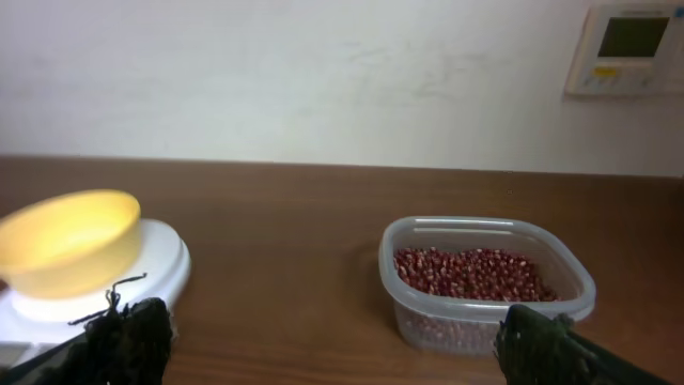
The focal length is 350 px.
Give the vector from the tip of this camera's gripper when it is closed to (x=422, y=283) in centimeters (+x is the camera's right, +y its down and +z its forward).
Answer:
(7.3, 4.5, 20.8)

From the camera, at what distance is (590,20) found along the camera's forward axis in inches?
19.62

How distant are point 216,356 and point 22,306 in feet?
0.548

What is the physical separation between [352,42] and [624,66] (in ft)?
1.372

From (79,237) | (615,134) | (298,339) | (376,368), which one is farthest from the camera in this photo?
(615,134)

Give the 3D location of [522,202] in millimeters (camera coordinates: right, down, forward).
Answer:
(278, 16, 524)

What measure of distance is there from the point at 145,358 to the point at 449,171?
59.7 centimetres

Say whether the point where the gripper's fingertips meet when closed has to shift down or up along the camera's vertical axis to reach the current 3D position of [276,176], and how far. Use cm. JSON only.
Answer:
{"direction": "up", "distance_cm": 6.0}

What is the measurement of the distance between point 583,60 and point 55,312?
71.9 cm

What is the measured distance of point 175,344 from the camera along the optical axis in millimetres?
299

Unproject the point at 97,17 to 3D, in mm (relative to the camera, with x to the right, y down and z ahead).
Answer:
(-384, -277, 546)

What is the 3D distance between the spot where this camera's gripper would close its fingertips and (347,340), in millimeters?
230

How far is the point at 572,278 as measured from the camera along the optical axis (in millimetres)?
277

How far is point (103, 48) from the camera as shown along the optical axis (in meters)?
0.568

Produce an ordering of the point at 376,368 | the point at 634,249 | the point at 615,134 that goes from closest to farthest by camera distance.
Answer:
1. the point at 376,368
2. the point at 634,249
3. the point at 615,134

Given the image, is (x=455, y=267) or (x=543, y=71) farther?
(x=543, y=71)

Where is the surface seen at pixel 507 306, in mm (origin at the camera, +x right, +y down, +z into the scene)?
(118, 81, 243)

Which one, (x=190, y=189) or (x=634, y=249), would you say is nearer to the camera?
(x=634, y=249)

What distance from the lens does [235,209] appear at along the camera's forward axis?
0.503m

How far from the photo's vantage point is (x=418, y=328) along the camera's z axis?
0.276 metres

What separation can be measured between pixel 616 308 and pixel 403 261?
220mm

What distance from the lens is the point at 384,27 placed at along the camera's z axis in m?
0.527

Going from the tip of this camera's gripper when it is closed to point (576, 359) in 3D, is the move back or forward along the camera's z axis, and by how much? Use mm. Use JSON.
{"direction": "back", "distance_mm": 28}

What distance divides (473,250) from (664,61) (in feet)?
1.544

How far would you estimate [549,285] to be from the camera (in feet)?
0.994

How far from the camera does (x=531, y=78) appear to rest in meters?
0.548

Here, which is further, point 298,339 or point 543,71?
point 543,71
